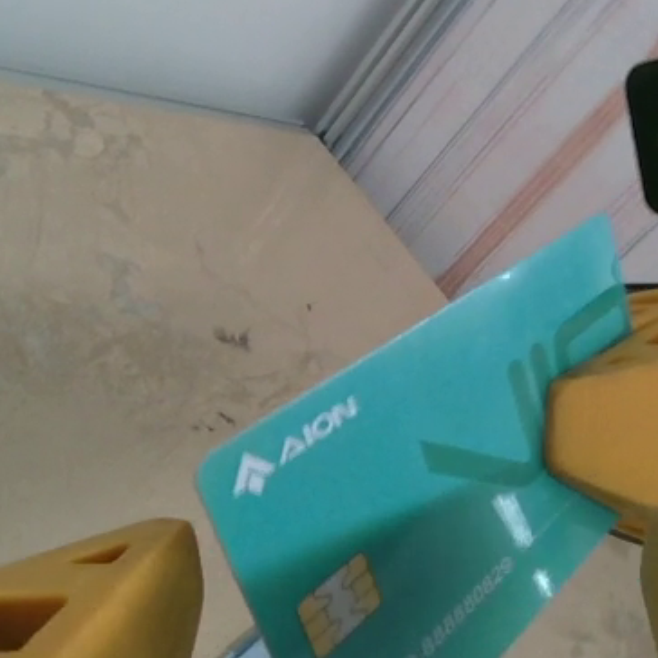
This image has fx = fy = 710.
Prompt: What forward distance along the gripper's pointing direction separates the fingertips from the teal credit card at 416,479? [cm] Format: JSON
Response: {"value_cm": 0.6}

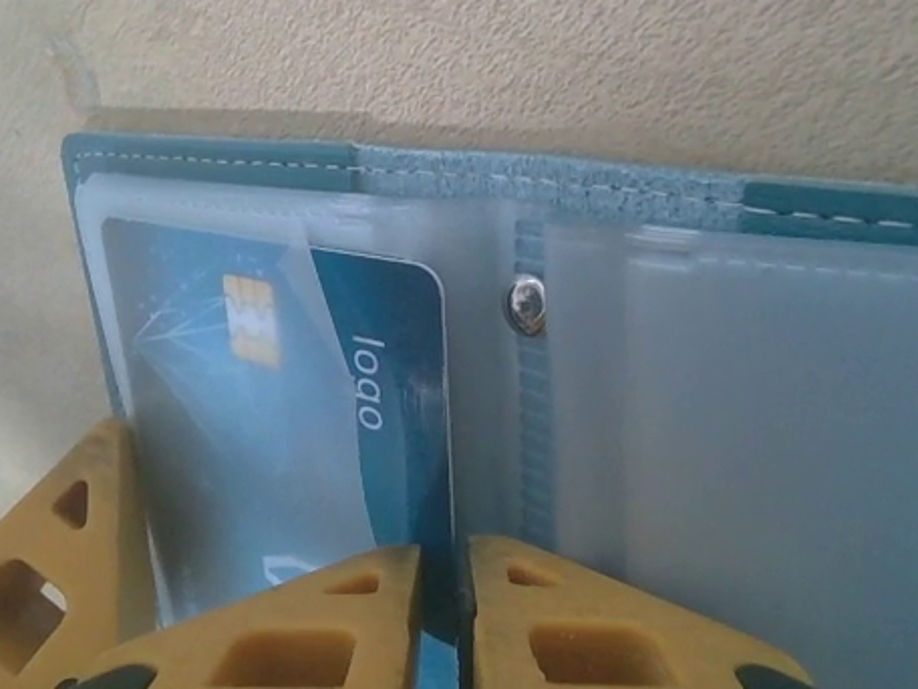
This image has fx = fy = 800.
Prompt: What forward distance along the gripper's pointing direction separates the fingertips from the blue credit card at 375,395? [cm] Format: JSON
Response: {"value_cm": 0.6}

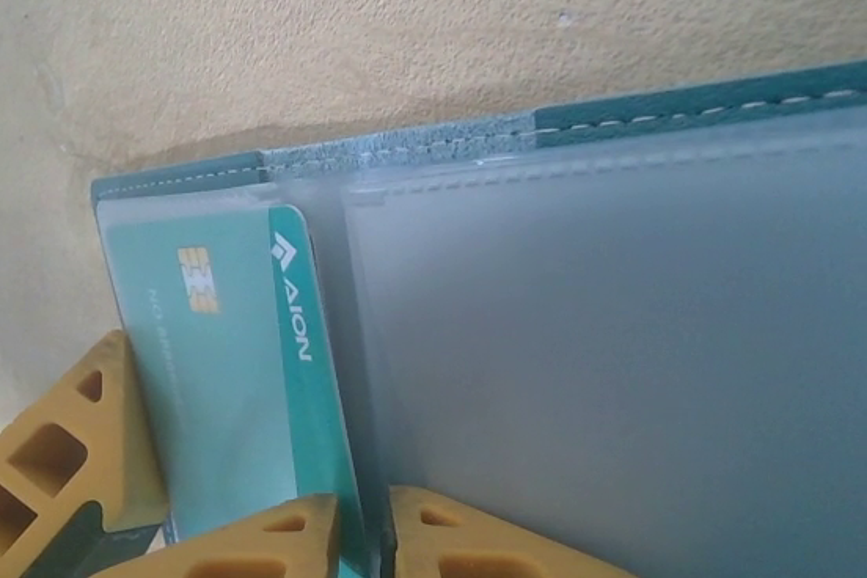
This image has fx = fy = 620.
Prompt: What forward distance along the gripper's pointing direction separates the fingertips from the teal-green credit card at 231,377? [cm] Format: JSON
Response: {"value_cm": 2.0}

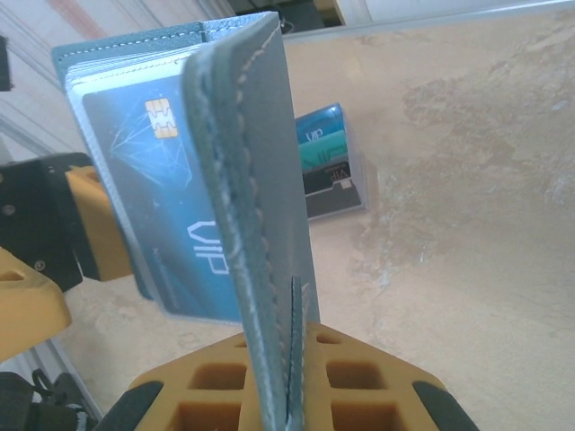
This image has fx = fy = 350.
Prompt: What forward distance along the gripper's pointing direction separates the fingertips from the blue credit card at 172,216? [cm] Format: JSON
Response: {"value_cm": 3.5}

